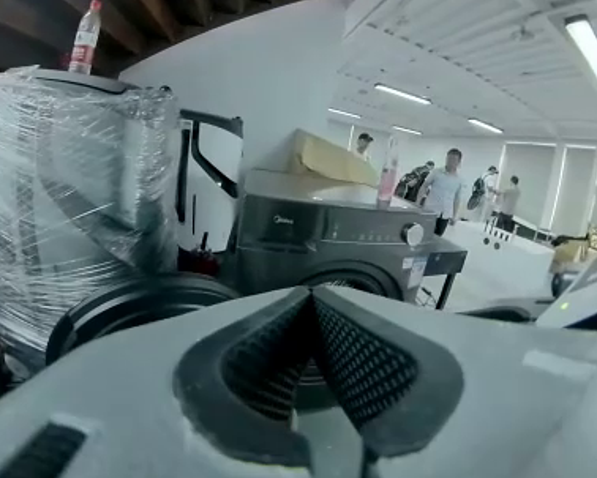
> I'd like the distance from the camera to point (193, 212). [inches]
Roughly 53 inches.
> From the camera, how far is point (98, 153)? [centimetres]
Roughly 46 centimetres.
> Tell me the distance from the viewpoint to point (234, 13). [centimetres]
Roughly 123 centimetres.
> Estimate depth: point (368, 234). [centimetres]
Roughly 64 centimetres.
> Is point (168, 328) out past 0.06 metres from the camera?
Yes.
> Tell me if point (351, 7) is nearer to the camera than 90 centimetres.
No.
